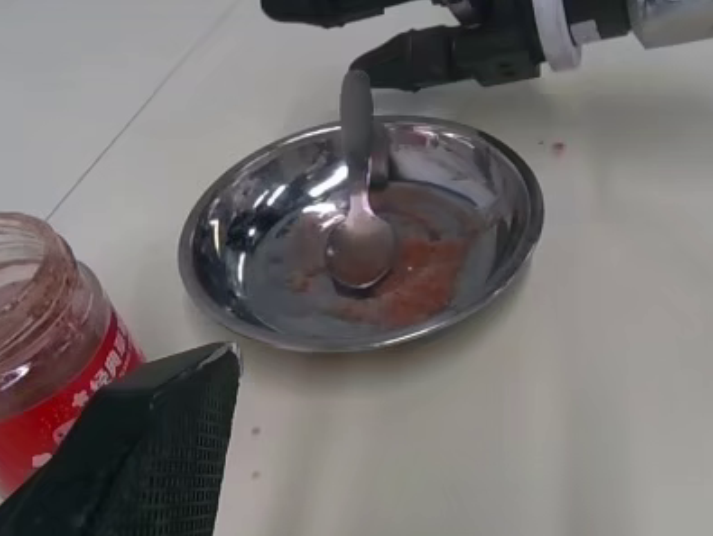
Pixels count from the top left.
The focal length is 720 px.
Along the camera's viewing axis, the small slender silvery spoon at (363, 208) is 31 cm out.
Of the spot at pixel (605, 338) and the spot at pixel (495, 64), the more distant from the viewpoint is the spot at pixel (495, 64).
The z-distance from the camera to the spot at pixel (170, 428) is 8 cm.
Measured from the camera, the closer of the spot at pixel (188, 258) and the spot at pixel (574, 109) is the spot at pixel (188, 258).
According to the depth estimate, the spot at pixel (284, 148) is 32 cm from the camera.
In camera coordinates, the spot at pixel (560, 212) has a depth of 31 cm.
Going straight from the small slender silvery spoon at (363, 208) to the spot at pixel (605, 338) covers 12 cm.
